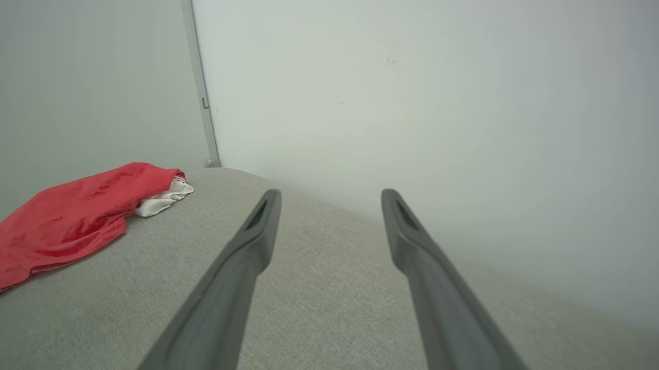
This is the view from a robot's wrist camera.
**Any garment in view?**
Yes.

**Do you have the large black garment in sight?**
No.

